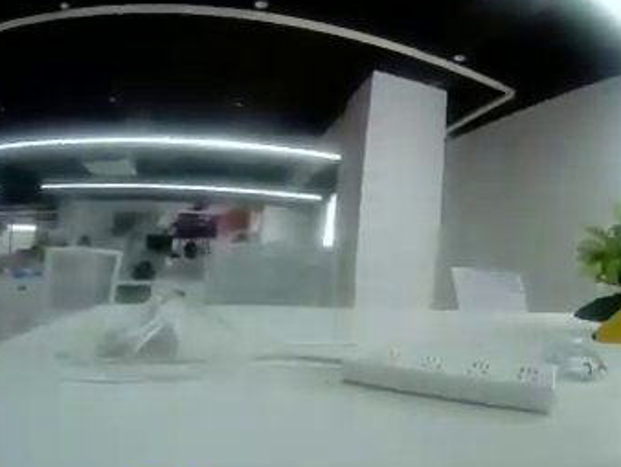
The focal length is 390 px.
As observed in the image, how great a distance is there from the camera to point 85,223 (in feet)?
13.06

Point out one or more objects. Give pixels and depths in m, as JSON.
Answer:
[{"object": "charger", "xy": [587, 368], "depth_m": 0.361}]

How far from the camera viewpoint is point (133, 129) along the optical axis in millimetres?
4130

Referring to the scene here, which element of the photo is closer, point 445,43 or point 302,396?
point 302,396

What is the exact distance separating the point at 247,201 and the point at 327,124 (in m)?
1.25

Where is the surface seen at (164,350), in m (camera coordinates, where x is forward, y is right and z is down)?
(0.403, -0.170, 0.122)

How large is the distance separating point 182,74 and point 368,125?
199.0 cm

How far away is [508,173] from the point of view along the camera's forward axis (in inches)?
111.12

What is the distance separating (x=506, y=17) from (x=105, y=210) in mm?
4254

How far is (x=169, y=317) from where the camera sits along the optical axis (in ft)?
1.41

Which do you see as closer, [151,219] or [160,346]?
[160,346]

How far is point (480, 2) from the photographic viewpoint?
2152 mm

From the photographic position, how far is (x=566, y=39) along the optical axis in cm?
211.9

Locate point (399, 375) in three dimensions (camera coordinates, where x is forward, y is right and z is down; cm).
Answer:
(32.1, 7.6, 12.5)

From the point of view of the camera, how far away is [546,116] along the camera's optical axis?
249.1cm

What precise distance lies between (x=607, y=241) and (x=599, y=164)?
5.161ft

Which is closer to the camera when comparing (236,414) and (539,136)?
(236,414)

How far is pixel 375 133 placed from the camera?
3133 mm
